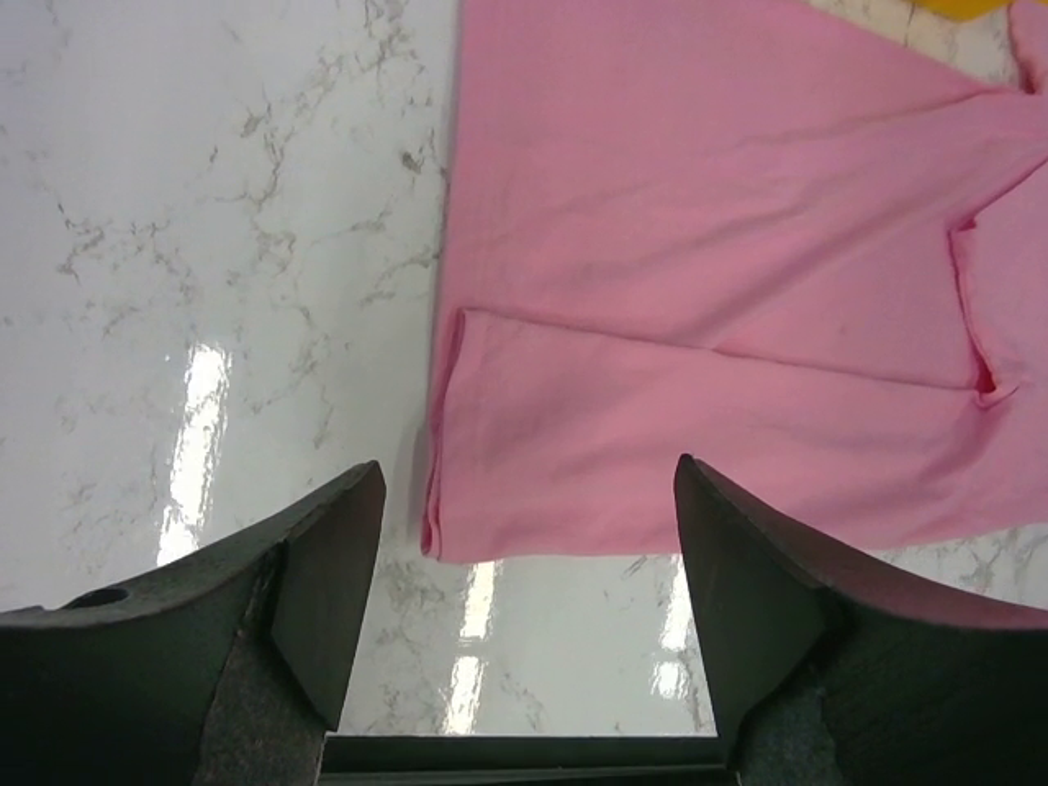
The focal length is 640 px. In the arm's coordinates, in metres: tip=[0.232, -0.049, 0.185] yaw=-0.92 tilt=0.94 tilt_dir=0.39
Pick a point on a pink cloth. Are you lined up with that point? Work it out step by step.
Pink cloth: pixel (747, 230)
Spot straight below the gripper: (410, 437)
Offset right in the picture: about 0.197 m
Offset up in the picture: about 0.119 m
Picture right, in the arm's axes = (cos(yaw), sin(yaw)) = (cos(-0.92), sin(-0.92)) = (0.606, -0.796)
Picture up, in the arm's axes = (-sin(yaw), cos(yaw)) = (0.796, 0.606)
Move = offset right * picture right + offset up * picture up = 0.197 * (0.606, -0.796) + 0.119 * (0.796, 0.606) = (0.214, -0.085) m
Goal = tip + move = (0.232, -0.049) + (0.214, -0.085) = (0.446, -0.134) m
Length of the move = sqrt(0.214^2 + (-0.085)^2) = 0.230 m
Lined up (within 0.02 m)? 0.230 >= 0.02, so no
